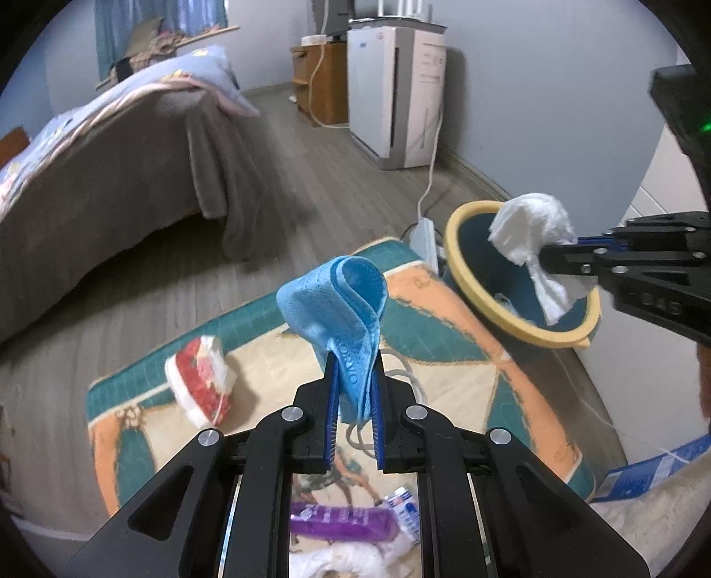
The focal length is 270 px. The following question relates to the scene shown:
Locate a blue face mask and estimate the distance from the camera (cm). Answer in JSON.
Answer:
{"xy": [338, 303], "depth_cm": 10.2}

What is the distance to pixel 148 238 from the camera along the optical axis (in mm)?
762

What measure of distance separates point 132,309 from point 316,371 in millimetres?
677

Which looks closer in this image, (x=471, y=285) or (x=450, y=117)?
(x=471, y=285)

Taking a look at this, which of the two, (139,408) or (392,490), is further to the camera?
(139,408)

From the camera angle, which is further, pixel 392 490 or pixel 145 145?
pixel 145 145

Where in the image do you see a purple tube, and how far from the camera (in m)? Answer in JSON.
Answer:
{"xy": [342, 520], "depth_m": 0.160}

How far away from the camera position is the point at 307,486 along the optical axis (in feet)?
0.657

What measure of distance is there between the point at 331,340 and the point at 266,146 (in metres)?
1.370

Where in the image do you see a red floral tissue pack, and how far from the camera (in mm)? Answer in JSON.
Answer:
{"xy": [200, 383], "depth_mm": 229}

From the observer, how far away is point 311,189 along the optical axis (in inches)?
35.07

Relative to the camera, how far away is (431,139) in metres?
0.913

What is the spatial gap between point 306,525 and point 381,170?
105.3 centimetres

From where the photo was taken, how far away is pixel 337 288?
4.01 inches

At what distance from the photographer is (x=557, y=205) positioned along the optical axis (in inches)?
5.04

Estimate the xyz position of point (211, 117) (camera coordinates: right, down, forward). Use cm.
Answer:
(-31.5, -38.4, 44.3)

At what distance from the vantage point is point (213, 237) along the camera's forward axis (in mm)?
747

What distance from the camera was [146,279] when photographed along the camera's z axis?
0.648 meters

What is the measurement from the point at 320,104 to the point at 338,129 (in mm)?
191

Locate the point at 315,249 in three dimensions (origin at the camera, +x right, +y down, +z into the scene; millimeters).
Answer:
(-107, -115, 706)
